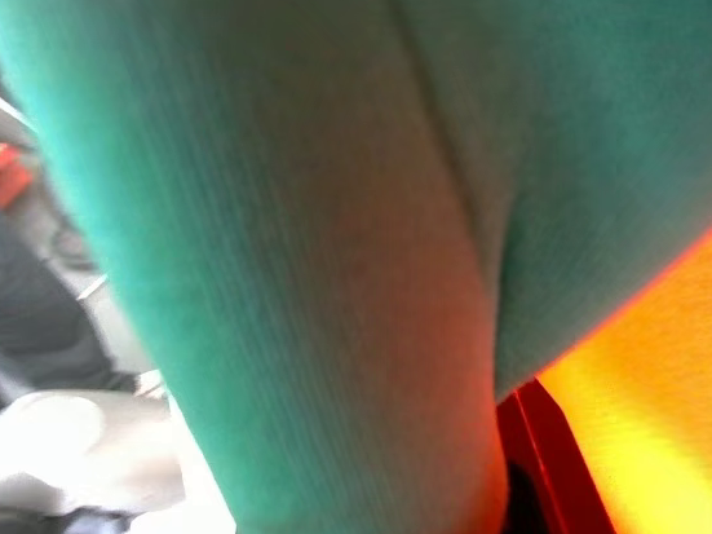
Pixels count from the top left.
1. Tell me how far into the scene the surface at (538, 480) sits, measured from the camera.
The surface at (538, 480) has a depth from the camera of 0.062 m.
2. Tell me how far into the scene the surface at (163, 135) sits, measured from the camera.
The surface at (163, 135) has a depth from the camera of 0.044 m.
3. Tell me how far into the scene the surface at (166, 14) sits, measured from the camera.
The surface at (166, 14) has a depth from the camera of 0.041 m.
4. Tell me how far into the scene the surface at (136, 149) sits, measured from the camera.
The surface at (136, 149) has a depth from the camera of 0.044 m.
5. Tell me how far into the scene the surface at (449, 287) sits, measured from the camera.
The surface at (449, 287) has a depth from the camera of 0.052 m.
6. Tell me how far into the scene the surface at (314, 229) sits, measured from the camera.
The surface at (314, 229) has a depth from the camera of 0.046 m.
